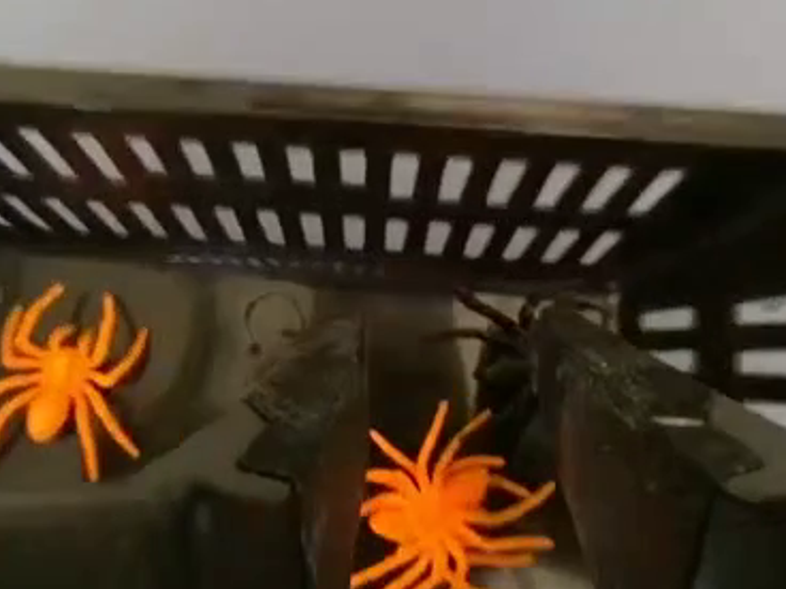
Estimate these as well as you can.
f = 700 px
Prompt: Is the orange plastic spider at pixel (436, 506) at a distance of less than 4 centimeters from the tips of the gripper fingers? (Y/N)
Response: Y

